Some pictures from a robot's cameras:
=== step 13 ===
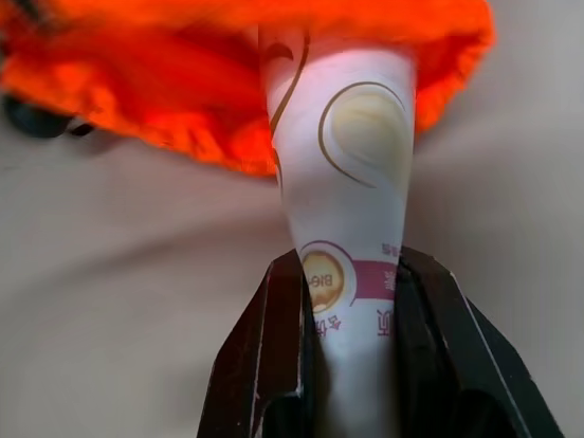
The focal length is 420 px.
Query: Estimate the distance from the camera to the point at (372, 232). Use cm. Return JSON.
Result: {"value_cm": 7.1}
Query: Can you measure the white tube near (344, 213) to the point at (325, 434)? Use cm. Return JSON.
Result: {"value_cm": 3.6}
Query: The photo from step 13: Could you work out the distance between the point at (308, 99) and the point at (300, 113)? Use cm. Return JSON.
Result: {"value_cm": 0.3}
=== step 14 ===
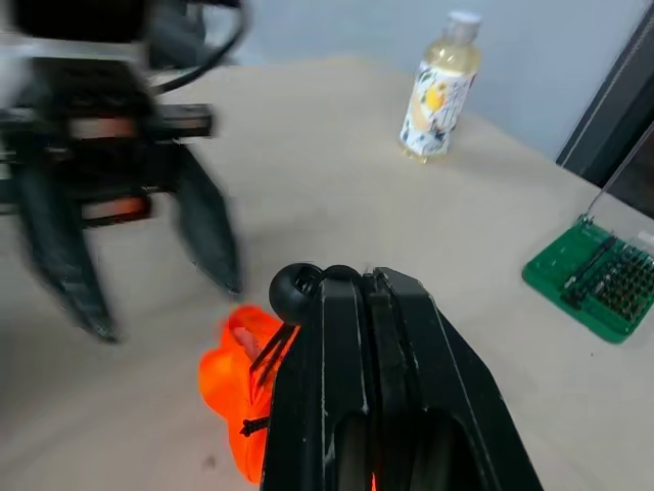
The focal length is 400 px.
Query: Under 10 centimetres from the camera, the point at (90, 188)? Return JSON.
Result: {"value": false}
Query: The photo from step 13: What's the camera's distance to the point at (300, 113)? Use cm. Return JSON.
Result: {"value_cm": 7.8}
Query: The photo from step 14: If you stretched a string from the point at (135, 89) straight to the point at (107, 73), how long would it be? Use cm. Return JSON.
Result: {"value_cm": 1.2}
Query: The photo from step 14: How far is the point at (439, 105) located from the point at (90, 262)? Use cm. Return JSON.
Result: {"value_cm": 44.5}
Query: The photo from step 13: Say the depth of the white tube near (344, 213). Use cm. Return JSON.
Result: {"value_cm": 7.1}
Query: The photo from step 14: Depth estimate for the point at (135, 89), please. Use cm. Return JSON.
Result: {"value_cm": 15.2}
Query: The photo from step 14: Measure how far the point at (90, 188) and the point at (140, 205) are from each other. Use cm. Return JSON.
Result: {"value_cm": 2.3}
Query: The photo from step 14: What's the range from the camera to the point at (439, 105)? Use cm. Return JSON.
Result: {"value_cm": 48.1}
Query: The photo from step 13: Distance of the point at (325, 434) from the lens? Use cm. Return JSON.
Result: {"value_cm": 6.5}
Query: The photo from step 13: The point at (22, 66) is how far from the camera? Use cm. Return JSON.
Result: {"value_cm": 10.1}
